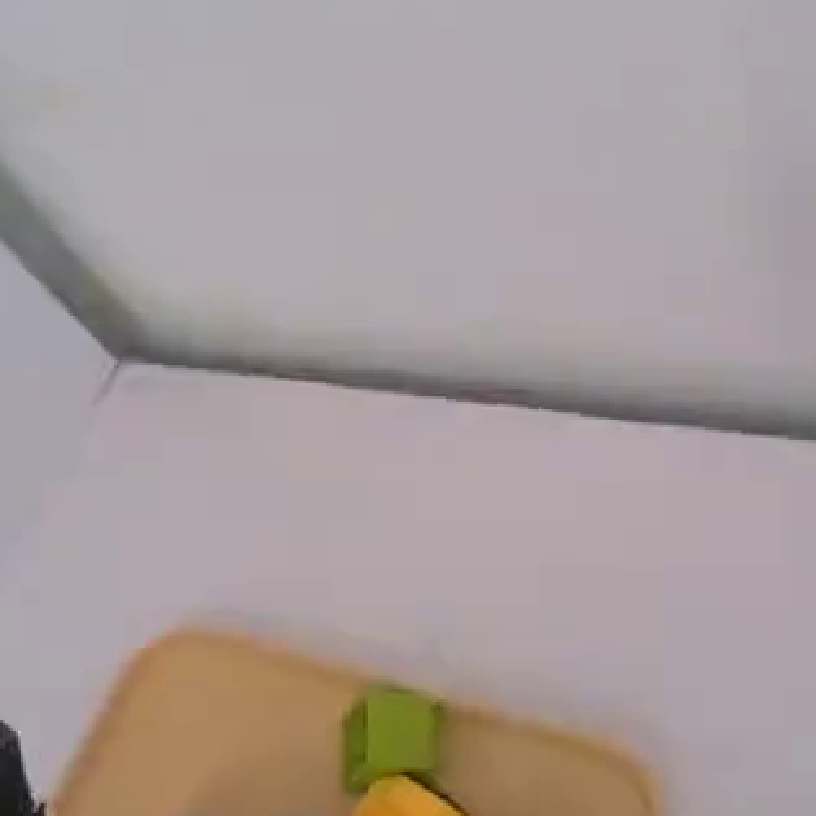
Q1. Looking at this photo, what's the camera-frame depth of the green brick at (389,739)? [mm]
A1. 416

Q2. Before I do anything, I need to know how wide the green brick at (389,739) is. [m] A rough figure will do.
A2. 0.04

